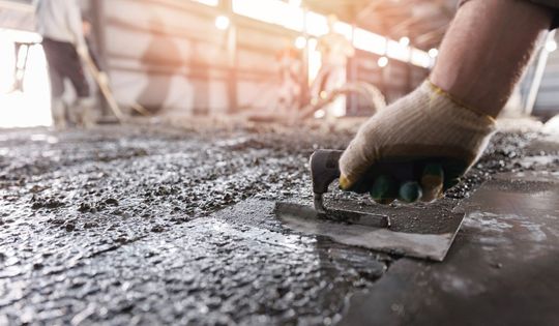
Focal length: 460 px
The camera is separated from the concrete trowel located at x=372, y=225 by 0.577 meters.
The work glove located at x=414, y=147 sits 0.530 meters from the camera.
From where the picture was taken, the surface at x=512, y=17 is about 0.514 meters away.
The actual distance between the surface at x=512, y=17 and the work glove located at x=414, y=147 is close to 0.181 meters.
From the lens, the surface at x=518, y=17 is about 0.514 meters away.
